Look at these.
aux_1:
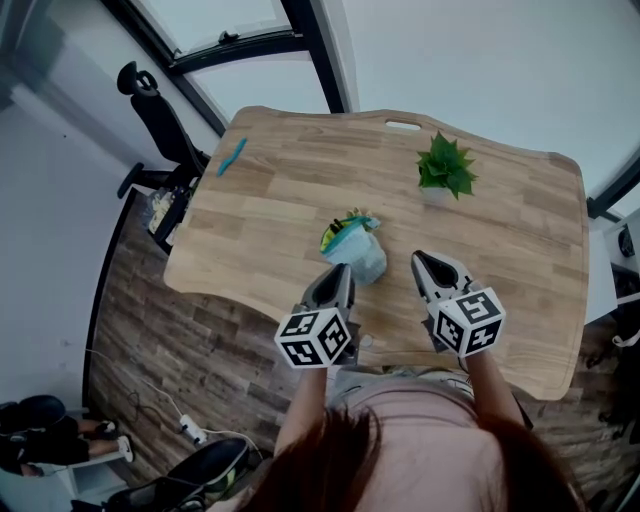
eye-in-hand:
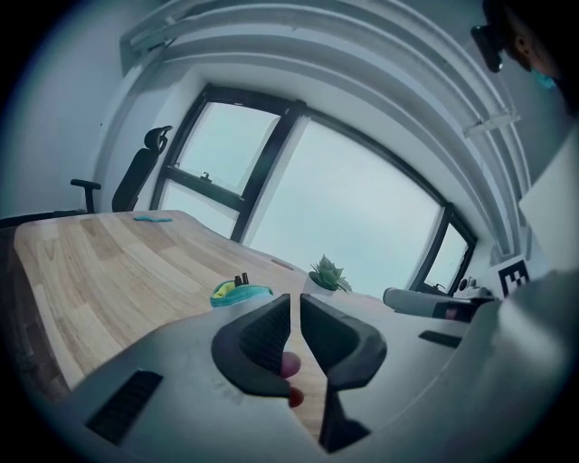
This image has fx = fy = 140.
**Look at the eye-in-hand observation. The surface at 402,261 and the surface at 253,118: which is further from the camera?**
That would be the surface at 402,261.

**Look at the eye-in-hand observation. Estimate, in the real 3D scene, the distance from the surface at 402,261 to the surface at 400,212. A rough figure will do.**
Roughly 45 cm.

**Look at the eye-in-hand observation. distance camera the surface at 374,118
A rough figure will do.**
I'd say 64 cm.

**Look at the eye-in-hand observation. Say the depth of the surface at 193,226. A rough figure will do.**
About 58 cm.

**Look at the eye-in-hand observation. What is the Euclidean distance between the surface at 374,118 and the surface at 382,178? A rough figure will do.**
Roughly 47 cm in a straight line.

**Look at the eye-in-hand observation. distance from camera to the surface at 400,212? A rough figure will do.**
Depth: 98 cm.

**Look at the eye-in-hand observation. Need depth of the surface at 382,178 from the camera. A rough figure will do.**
It's roughly 94 cm from the lens.

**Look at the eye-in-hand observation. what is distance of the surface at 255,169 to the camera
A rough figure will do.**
I'd estimate 86 cm.

